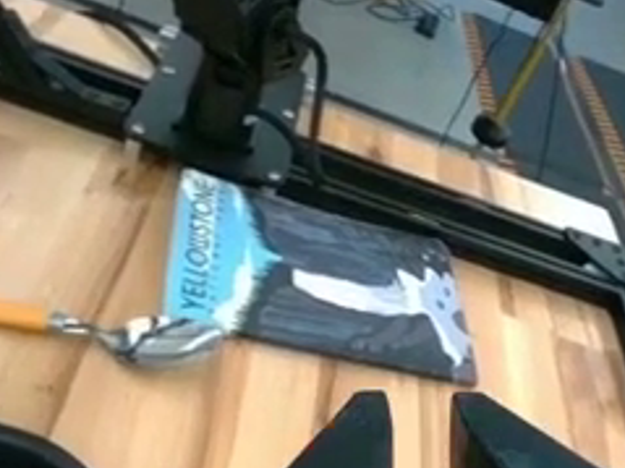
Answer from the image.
distance from camera to the spot at 492,275?
[A] 0.700m
[B] 2.510m
[C] 0.370m
[D] 1.326m

A

distance from camera to the spot at 244,383?
[A] 0.072m
[B] 0.138m
[C] 0.507m
[D] 0.265m

C

distance from camera to the spot at 532,330?
[A] 0.376m
[B] 0.658m
[C] 0.214m

B

distance from camera to the spot at 419,393?
[A] 1.149m
[B] 0.554m

B

